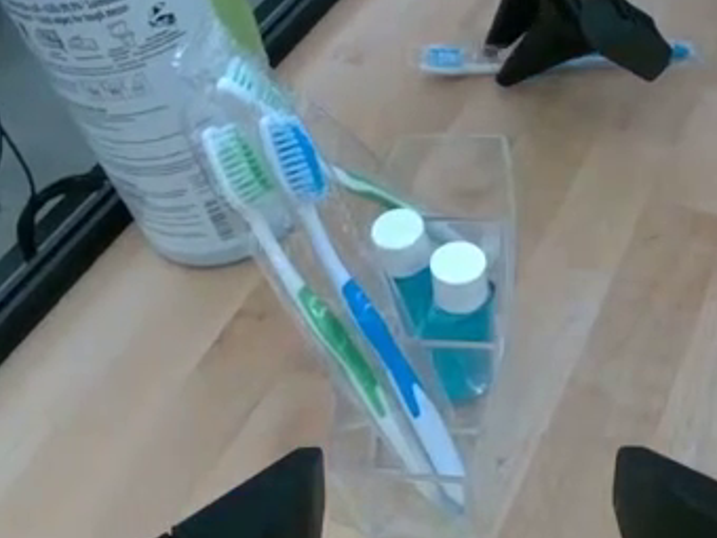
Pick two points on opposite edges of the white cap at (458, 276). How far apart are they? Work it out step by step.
Actual span ≈ 2.9 cm
Edge pixels: (456, 241), (462, 313)
Span in the image = √((462 - 456)² + (313 - 241)²) = 72 px
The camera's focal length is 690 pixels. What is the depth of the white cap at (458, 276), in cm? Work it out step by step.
Distance from the camera = focal length × actual span / span in the image = 690 × 2.9 / 72 = 27.8 cm
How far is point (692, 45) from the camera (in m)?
0.47
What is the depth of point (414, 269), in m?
0.28
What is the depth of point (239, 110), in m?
0.23
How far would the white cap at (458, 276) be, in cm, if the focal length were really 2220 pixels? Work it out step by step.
Distance from the camera = focal length × actual span / span in the image = 2220 × 2.9 / 72 = 89.4 cm
